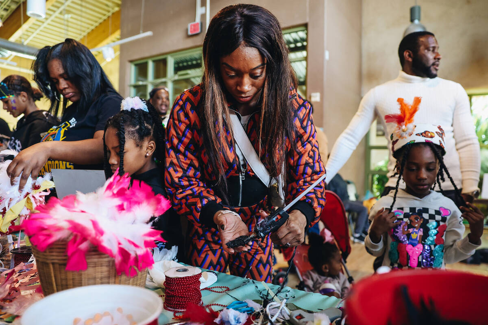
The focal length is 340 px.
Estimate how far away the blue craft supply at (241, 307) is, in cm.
72.3
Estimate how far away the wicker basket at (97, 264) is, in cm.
59.6
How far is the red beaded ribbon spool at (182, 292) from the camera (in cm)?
72.0
